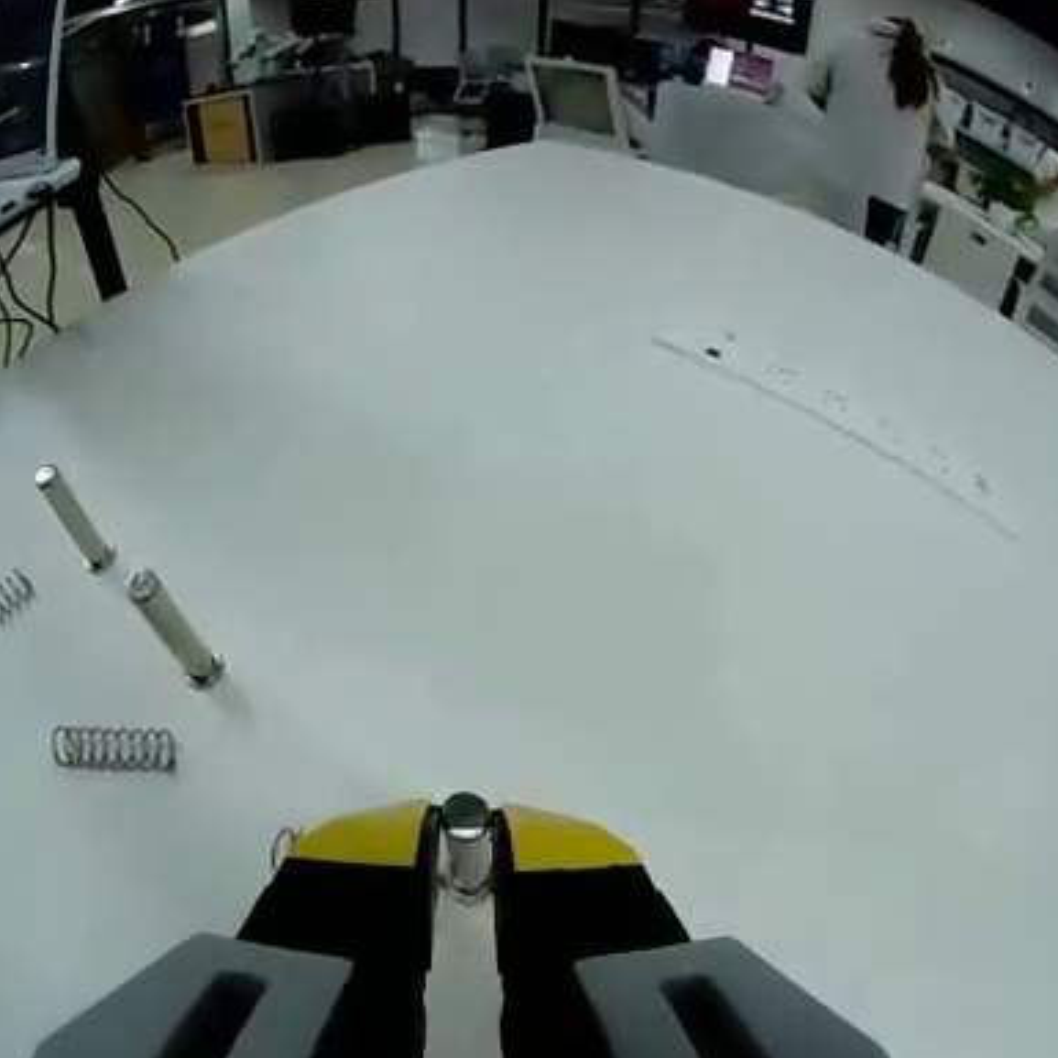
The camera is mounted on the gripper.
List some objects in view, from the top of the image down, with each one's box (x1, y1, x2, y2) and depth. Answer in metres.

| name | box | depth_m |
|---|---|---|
| computer monitor | [525, 58, 629, 148] | 1.658 |
| wooden cabinet | [184, 91, 264, 165] | 3.726 |
| metal coil spring | [52, 725, 179, 775] | 0.185 |

